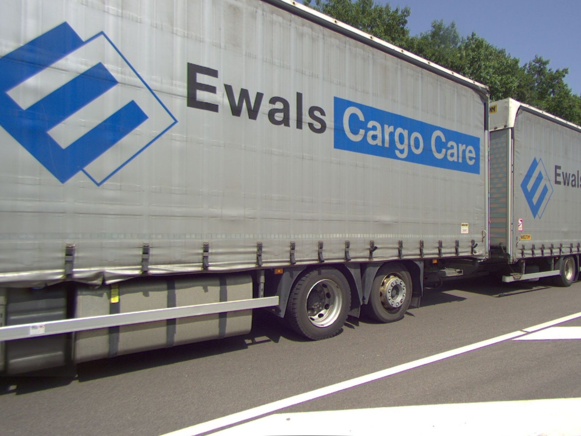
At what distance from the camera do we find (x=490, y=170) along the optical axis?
6.74 m

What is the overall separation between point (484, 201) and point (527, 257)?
2.32 meters

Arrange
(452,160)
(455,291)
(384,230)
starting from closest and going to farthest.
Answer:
(384,230)
(452,160)
(455,291)

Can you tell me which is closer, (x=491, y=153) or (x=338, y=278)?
(x=338, y=278)

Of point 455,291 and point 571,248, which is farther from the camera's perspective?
point 571,248

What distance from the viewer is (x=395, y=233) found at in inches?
206

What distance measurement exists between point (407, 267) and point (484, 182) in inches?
101

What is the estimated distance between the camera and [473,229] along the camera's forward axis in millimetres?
6391

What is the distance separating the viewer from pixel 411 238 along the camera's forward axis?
543 cm

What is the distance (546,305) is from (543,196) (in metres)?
2.86

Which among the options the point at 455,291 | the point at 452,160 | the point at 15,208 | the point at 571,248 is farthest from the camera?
the point at 571,248

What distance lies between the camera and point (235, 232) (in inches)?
157

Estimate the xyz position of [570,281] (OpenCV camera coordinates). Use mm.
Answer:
(7162, 1548, 8739)

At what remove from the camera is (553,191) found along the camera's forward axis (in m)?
8.25

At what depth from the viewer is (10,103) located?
294 cm

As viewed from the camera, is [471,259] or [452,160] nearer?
[452,160]

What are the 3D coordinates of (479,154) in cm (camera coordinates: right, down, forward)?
(357, -116, 659)

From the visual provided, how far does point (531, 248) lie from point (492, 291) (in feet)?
4.37

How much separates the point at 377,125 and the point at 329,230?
1713mm

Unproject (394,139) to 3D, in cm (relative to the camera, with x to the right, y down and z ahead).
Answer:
(155, -113, 528)

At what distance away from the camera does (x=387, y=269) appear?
525 centimetres

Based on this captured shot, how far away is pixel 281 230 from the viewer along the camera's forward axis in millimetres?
4286

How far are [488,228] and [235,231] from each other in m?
5.20
